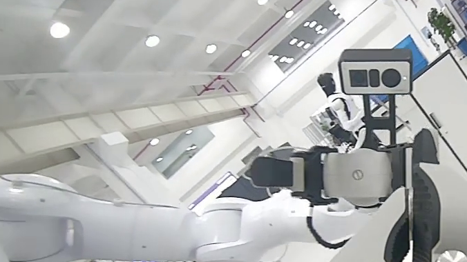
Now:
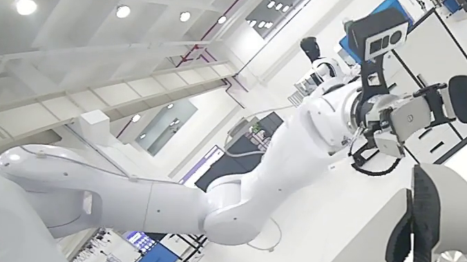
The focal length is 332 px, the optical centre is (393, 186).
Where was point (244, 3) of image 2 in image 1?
[267, 39]
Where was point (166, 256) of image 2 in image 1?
out of view
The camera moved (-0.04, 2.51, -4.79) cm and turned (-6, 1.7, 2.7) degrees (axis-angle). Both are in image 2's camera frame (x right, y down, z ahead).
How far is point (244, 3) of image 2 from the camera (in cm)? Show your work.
Match in image 1: (267, 39)
Lens distortion: too large to triangulate
Depth by eye: about 580.9 cm
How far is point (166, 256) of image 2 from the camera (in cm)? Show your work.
Match in image 1: out of view, so can't triangulate
Depth by eye: about 455.0 cm
